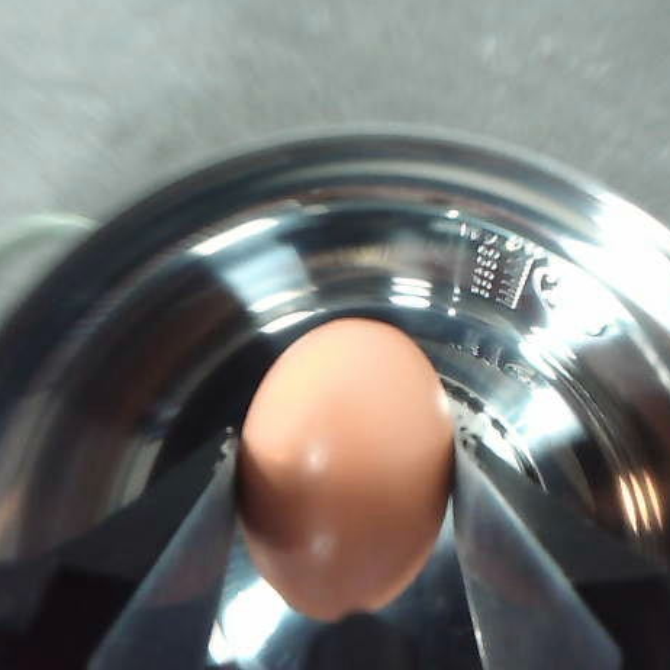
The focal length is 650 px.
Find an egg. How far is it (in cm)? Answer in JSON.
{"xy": [345, 466], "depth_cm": 11.0}
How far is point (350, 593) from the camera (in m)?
0.113
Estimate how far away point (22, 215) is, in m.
0.362
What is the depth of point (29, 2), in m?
0.417
